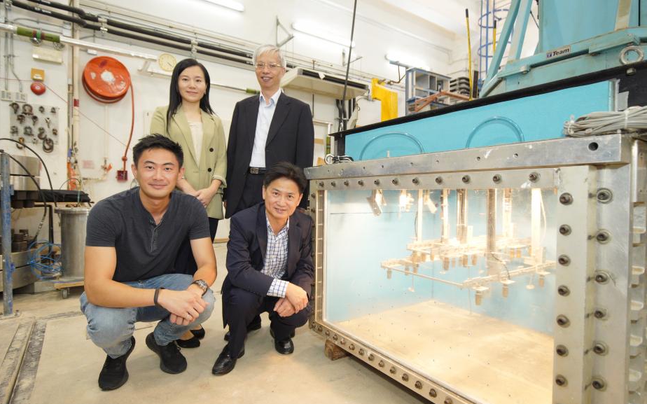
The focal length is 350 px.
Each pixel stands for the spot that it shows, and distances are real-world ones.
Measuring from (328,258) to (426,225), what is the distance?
1.70 feet

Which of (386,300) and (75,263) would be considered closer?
(386,300)

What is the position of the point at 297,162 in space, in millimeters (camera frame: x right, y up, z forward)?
(-125, 196, 1700)

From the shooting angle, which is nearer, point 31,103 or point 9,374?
point 9,374

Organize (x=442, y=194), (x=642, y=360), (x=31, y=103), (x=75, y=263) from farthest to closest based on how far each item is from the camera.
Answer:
(x=31, y=103), (x=75, y=263), (x=442, y=194), (x=642, y=360)

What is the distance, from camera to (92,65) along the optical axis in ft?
11.2

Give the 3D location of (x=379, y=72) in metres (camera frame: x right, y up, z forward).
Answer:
(0.92, 2.12, 5.67)

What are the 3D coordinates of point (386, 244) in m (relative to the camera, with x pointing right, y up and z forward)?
(0.28, -0.19, 1.58)

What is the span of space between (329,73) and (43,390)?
15.5ft

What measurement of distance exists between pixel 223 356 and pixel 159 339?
253mm

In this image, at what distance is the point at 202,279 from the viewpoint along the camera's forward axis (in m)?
1.29

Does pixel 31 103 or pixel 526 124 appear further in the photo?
pixel 31 103

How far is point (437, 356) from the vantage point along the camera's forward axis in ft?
4.26

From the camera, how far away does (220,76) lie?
4.19m

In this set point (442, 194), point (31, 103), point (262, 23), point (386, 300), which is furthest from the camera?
point (262, 23)

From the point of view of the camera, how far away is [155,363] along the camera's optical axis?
141 cm

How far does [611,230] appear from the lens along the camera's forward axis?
2.22 ft

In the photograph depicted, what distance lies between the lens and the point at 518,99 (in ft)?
4.24

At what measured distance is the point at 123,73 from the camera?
355 centimetres

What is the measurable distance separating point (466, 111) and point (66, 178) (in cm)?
361

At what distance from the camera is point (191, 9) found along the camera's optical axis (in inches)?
157

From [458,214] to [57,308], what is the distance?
7.70 feet

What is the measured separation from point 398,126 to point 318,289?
88 centimetres
